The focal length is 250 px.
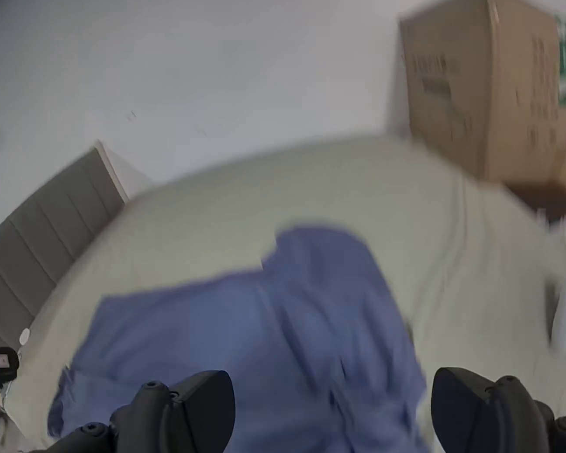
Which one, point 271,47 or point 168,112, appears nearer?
point 271,47

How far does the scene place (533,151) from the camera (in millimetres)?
395

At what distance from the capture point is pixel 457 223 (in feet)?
1.295

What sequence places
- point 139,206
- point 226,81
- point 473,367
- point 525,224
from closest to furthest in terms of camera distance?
point 473,367
point 525,224
point 226,81
point 139,206

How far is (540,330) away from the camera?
182 mm

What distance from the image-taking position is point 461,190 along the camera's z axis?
0.485 m

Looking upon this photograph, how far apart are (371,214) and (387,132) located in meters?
0.692

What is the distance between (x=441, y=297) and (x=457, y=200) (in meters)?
0.289

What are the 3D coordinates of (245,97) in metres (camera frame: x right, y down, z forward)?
(-0.178, -0.560, 1.003)

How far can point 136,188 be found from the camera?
128.4 cm

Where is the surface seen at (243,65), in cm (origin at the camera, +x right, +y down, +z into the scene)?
(-19.4, -68.1, 92.4)

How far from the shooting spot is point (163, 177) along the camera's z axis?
4.076 ft

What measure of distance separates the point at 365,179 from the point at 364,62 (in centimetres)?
62.0

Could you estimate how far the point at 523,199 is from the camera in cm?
40.2

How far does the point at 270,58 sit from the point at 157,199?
2.472 ft

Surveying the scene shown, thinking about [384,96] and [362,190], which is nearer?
[362,190]

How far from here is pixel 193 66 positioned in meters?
0.932

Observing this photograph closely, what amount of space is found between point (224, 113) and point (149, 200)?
1.670 feet

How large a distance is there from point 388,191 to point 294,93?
67.7 cm

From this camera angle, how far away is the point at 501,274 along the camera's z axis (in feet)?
0.898

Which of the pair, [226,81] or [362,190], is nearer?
[362,190]

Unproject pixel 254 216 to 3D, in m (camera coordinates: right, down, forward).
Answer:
(-0.069, -0.025, 0.606)

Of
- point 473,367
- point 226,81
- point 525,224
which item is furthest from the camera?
point 226,81
